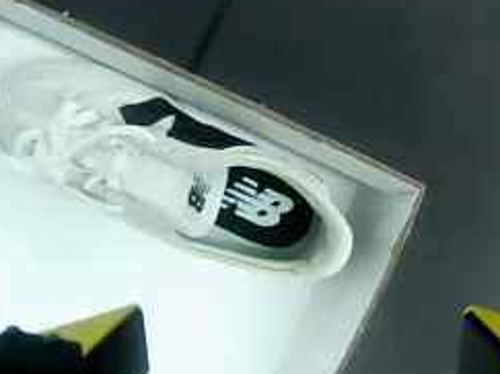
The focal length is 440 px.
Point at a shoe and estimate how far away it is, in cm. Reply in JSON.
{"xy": [87, 126], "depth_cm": 25.9}
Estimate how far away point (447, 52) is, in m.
0.419
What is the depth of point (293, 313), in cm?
39.2
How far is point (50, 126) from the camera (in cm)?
25.2
